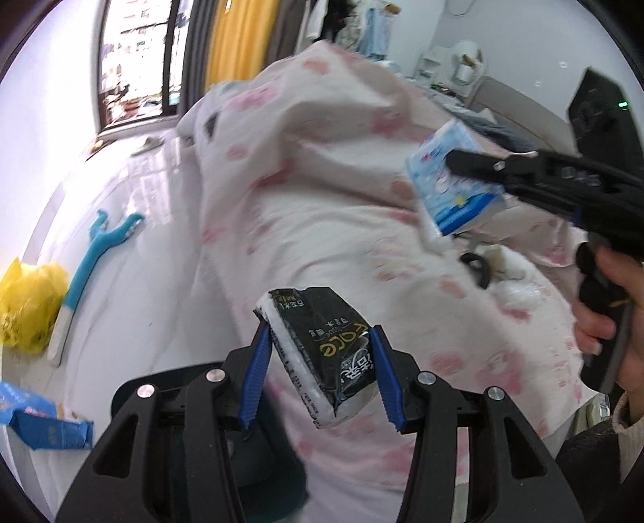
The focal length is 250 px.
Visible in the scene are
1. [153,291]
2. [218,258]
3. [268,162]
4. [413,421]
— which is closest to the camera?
[413,421]

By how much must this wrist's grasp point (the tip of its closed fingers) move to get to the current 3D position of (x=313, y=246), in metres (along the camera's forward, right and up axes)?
(0.098, -0.006, 0.053)

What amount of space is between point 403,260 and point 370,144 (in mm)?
154

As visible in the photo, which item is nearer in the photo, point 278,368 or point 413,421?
point 413,421

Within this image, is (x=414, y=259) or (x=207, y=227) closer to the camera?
(x=414, y=259)

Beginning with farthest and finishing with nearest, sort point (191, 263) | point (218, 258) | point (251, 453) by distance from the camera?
1. point (191, 263)
2. point (251, 453)
3. point (218, 258)

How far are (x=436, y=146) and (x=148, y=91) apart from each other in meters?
3.09

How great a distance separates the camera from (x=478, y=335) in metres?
0.18

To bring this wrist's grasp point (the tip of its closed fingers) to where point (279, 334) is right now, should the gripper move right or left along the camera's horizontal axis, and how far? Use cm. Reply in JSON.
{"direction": "left", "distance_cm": 1.9}

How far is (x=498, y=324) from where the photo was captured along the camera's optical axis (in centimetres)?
19.3

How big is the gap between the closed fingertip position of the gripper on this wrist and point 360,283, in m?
0.08

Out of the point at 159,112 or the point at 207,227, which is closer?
the point at 207,227

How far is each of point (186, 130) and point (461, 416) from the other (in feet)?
4.21

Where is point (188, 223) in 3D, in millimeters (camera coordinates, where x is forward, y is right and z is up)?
(808, -481, 157)

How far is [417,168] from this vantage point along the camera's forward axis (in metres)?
0.16

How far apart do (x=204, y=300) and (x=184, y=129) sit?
0.86m

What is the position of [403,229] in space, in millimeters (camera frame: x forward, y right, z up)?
(255, 89, 41)

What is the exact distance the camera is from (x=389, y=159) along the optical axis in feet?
0.88

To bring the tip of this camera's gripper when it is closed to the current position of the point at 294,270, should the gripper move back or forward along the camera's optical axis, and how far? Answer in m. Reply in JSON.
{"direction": "forward", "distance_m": 0.094}

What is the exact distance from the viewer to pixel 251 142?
233 mm

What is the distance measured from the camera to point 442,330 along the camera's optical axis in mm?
176

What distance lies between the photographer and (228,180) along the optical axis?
0.832ft

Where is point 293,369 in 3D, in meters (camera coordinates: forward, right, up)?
(0.102, -0.012, -0.045)

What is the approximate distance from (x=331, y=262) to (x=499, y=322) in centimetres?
18.1

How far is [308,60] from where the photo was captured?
0.21 meters

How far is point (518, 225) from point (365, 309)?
31.3 cm

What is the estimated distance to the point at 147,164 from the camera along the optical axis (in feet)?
3.40
